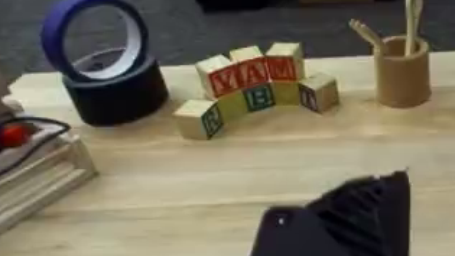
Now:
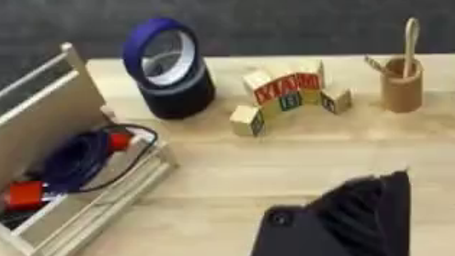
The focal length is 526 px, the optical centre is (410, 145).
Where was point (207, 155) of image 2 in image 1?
[141, 161]
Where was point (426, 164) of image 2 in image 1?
[440, 160]
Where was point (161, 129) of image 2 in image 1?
[83, 131]
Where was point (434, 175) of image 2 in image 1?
[451, 172]
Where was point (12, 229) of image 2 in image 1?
out of view
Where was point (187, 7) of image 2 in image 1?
hidden
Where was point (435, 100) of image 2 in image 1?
[447, 94]
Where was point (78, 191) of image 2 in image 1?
out of view
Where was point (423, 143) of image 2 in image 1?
[434, 138]
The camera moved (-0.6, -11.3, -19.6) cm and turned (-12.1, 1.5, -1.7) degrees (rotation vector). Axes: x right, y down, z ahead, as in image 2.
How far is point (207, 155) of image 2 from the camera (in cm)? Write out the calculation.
In image 1: (141, 161)
Lens distortion: small
Corrected for the turn = (141, 161) rotated by (12.1, -1.5, 1.7) degrees = (120, 40)
Parallax in y = 40 - 155 = -115 px
Pixels from centre = 40 - 145 = -105 px
Depth = (focal length × move down - pixels from centre × move ahead) / parallax = (526 × (-11.3) - (-105) × (-19.6)) / (-115) = (-5943.8 - 2058) / (-115) = -8001.8 / (-115) = 69.6 cm
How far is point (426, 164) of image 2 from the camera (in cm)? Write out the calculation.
In image 1: (440, 160)
Lens distortion: small
Corrected for the turn = (440, 160) rotated by (12.1, -1.5, 1.7) degrees = (428, 49)
Parallax in y = 49 - 164 = -115 px
Pixels from centre = 49 - 145 = -96 px
Depth = (focal length × move down - pixels from centre × move ahead) / parallax = (526 × (-11.3) - (-96) × (-19.6)) / (-115) = (-5943.8 - 1881.6) / (-115) = -7825.4 / (-115) = 68.0 cm
